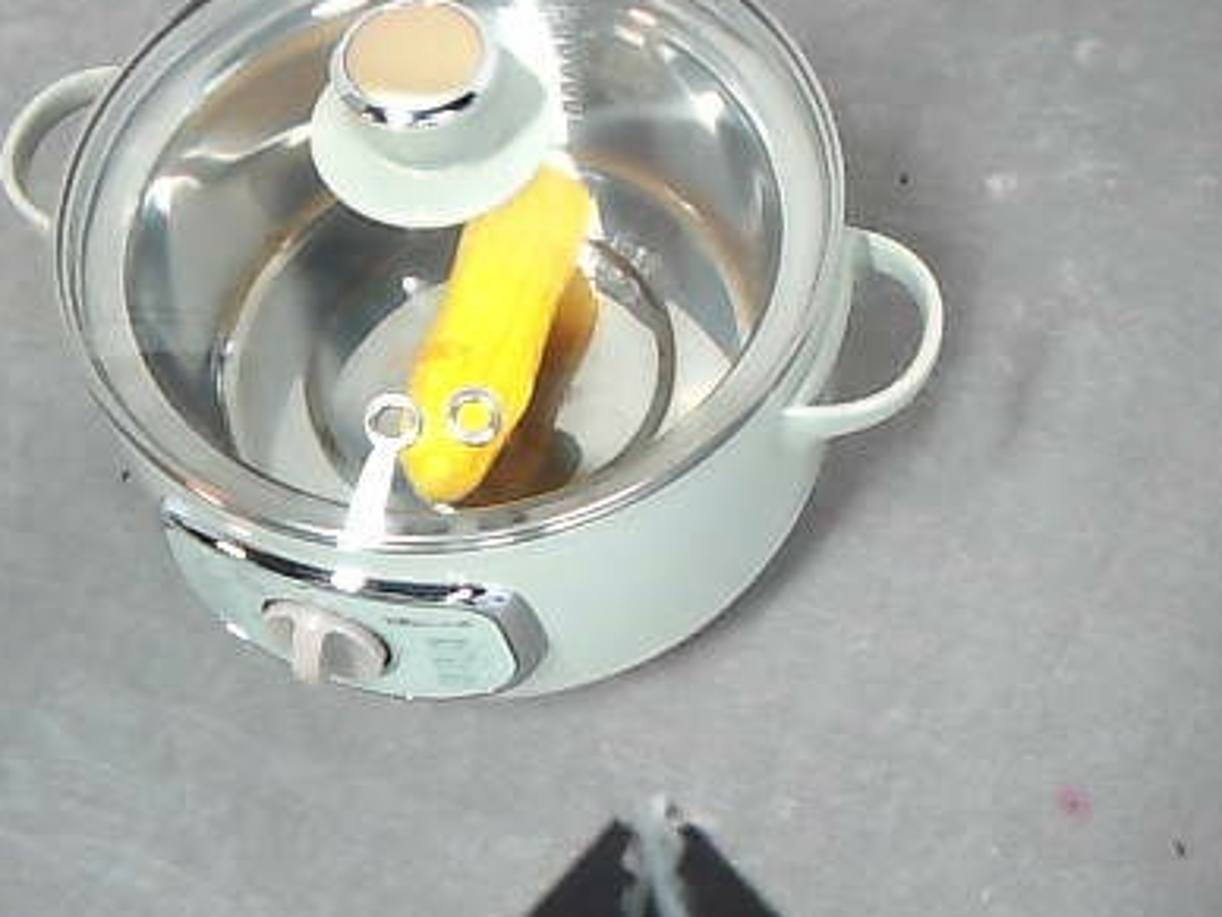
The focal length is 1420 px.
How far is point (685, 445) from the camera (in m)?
0.40
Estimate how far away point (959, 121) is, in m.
0.61
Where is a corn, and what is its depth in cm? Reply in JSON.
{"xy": [499, 338], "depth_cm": 47.0}
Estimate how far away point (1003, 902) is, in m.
0.47
